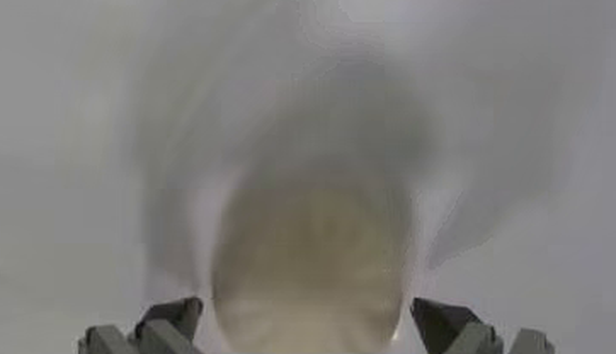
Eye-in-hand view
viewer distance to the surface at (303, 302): 0.253m
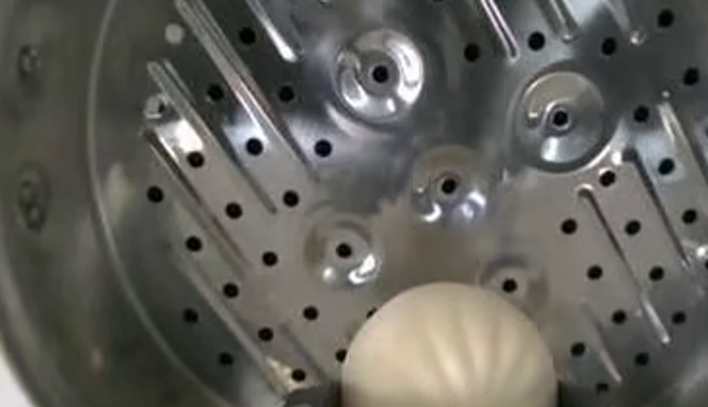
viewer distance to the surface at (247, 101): 0.252m
